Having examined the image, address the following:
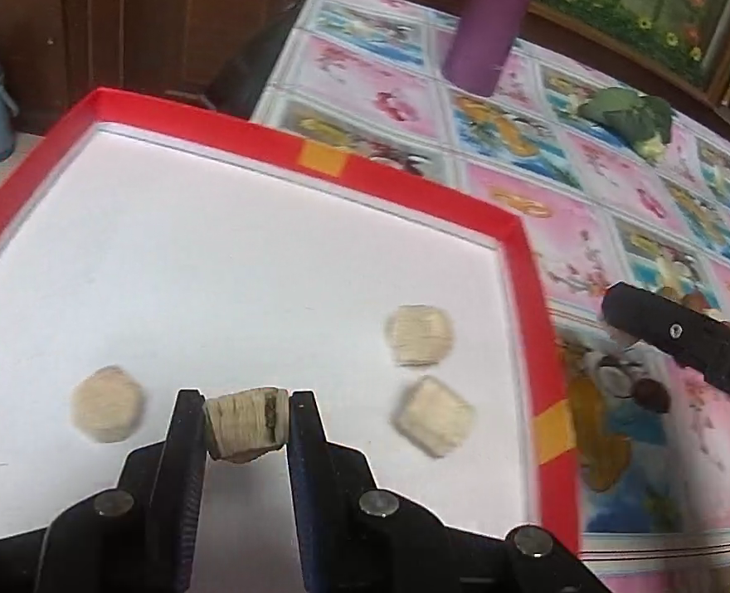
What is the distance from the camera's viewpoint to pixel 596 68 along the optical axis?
4.237 feet

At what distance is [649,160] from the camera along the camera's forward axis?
564 mm

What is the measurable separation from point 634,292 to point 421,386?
97mm

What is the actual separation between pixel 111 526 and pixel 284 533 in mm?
109

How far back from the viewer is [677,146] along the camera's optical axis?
0.634 meters

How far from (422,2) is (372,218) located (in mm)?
1189

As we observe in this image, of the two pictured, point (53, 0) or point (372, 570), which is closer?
point (372, 570)

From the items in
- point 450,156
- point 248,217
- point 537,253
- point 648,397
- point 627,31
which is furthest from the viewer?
point 627,31

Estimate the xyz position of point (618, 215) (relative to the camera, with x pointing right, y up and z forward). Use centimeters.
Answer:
(23.8, 6.9, 42.8)

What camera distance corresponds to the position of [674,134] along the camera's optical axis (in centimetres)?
63.8

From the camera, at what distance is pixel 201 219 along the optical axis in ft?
0.793

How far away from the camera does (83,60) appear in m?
1.232

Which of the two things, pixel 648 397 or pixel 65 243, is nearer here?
pixel 65 243

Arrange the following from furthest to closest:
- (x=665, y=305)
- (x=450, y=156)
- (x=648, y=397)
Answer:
1. (x=450, y=156)
2. (x=648, y=397)
3. (x=665, y=305)

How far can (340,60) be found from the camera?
1.470ft

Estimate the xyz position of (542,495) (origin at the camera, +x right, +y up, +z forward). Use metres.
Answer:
(0.081, -0.085, 0.203)

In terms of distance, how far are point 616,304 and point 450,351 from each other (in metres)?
0.085

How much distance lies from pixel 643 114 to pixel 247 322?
1.888 ft

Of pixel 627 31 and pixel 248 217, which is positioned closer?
pixel 248 217

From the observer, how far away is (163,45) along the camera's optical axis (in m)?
1.320

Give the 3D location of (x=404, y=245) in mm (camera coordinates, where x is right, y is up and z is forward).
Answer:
(22, 28, 286)

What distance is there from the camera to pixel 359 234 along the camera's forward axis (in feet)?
0.912

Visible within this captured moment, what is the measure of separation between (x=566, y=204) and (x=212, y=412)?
1.226 ft
